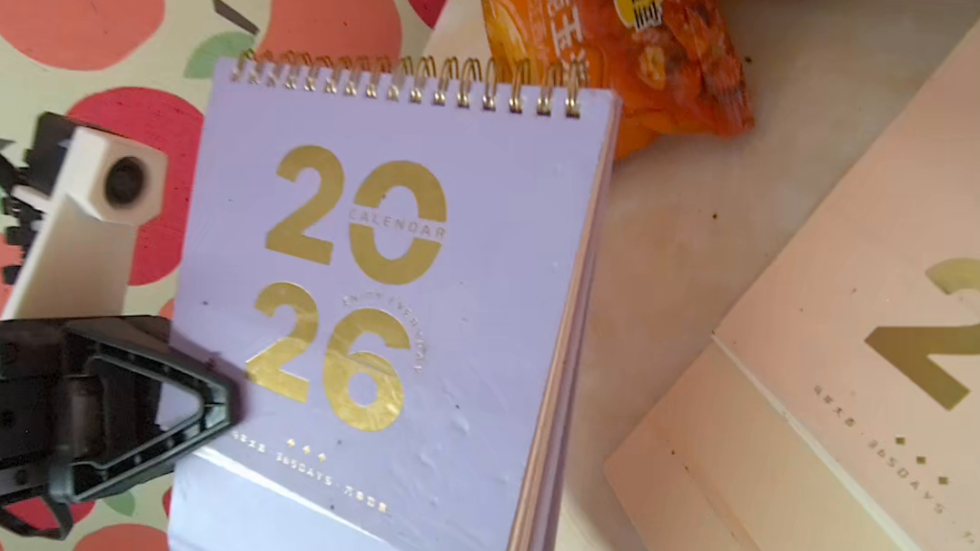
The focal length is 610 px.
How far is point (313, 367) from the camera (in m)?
0.181
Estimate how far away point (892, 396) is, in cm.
19.0
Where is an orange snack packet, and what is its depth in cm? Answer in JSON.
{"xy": [612, 0], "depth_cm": 26.4}
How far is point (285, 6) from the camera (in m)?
0.542
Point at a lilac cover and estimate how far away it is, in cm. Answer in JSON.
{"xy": [515, 166], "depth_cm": 15.5}
